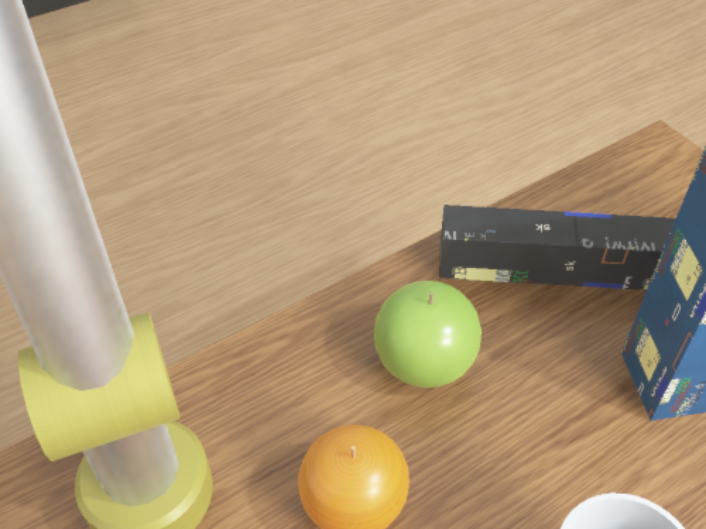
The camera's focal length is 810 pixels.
How far is the surface at x=695, y=292 from where the picture was taken, in mm?
The picture puts the surface at x=695, y=292 at a depth of 466 mm.
The surface at x=463, y=303 and the surface at x=160, y=433: distance, in mm?
From the surface at x=463, y=303 to the surface at x=160, y=433 it is 210 mm.
For this image, determine the depth of the surface at x=463, y=303. Give it in mm.
From the lens, the surface at x=463, y=303 is about 541 mm away.
Any idea how far the surface at x=695, y=292 is from the surface at x=113, y=478, in mm?
In the real scene, the surface at x=695, y=292 and the surface at x=113, y=478 are separated by 346 mm, point to point.
the surface at x=160, y=433 or the surface at x=271, y=136 nearer to camera
Of the two, the surface at x=160, y=433 and the surface at x=271, y=136, the one nearest the camera is the surface at x=160, y=433.
Let me know the depth of the surface at x=113, y=478. Give it in mm.
The distance between the lens and the surface at x=113, y=478 is 457 mm.
What is the depth value of the surface at x=513, y=86, in mm?
Measured from the camera, the surface at x=513, y=86 is 1964 mm away.
